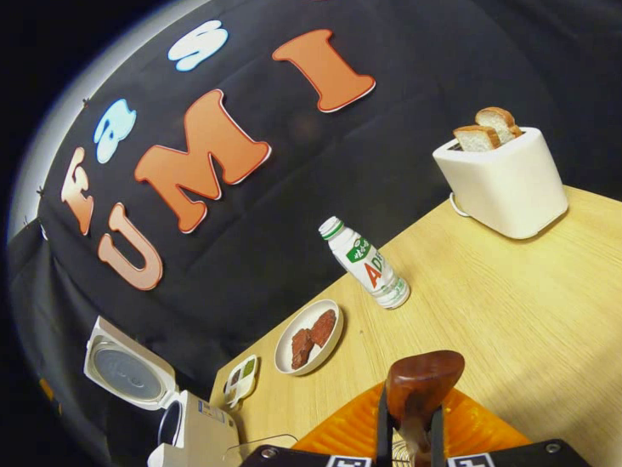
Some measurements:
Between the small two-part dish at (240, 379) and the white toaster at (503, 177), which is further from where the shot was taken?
Of the white toaster at (503, 177) and the small two-part dish at (240, 379), the more remote from the camera is the small two-part dish.

